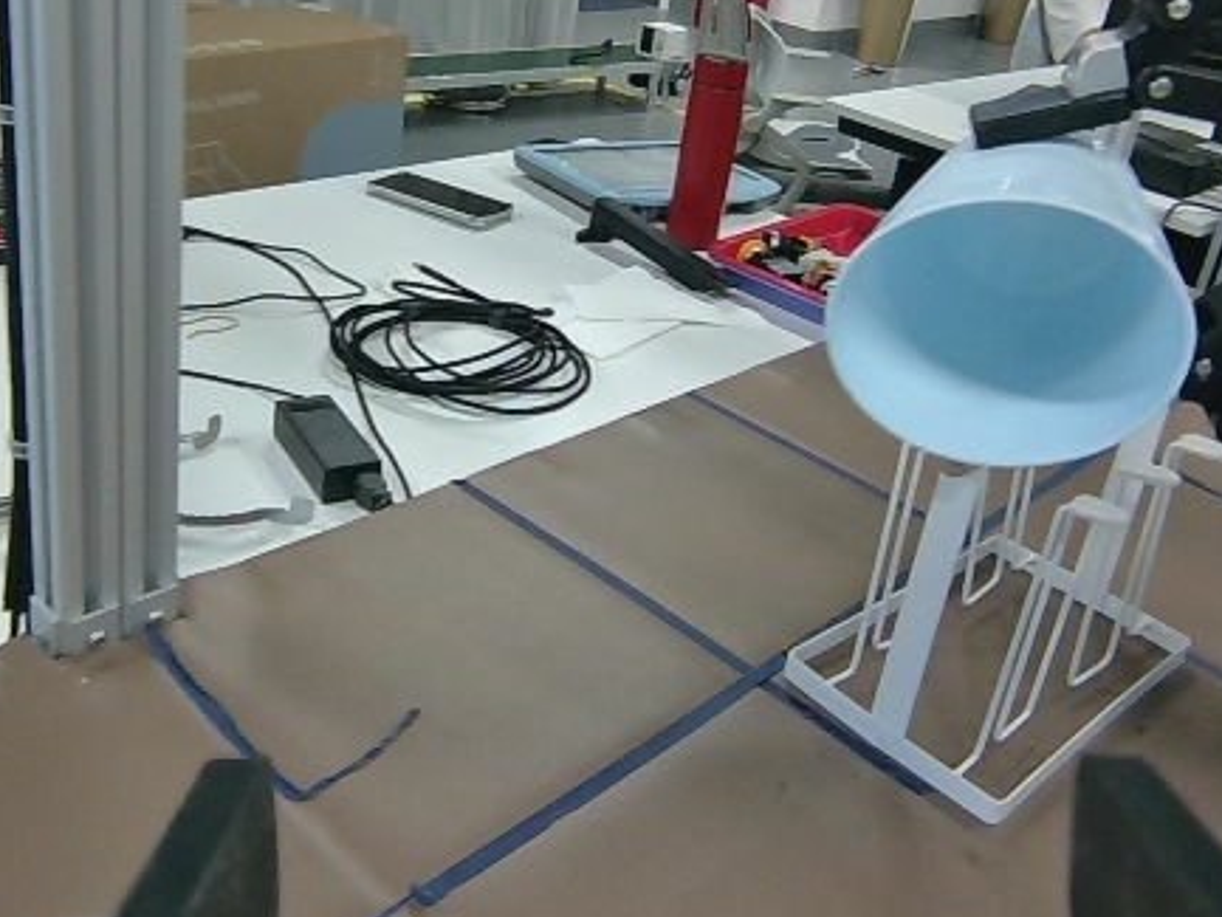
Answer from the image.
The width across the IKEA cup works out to 97 mm.
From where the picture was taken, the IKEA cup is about 387 mm away.
